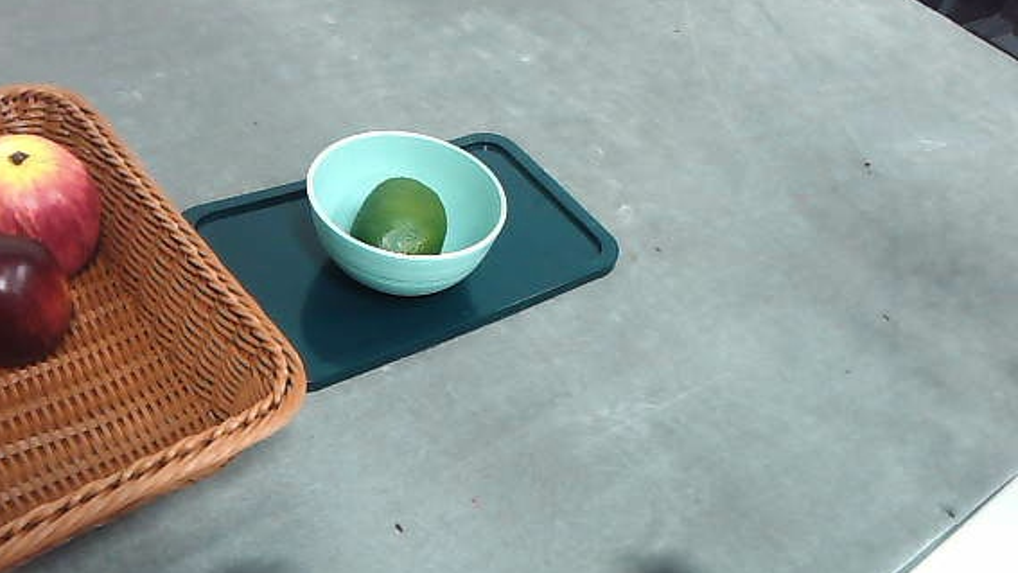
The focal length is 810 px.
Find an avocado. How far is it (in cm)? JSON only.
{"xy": [401, 218], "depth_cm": 49.6}
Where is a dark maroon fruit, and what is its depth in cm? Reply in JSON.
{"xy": [0, 297], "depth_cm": 38.1}
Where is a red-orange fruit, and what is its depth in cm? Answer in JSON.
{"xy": [31, 196], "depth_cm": 41.3}
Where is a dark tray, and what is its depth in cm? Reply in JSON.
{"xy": [544, 238], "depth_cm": 57.1}
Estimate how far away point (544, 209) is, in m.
0.592
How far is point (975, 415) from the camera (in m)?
0.531
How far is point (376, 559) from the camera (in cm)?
39.7
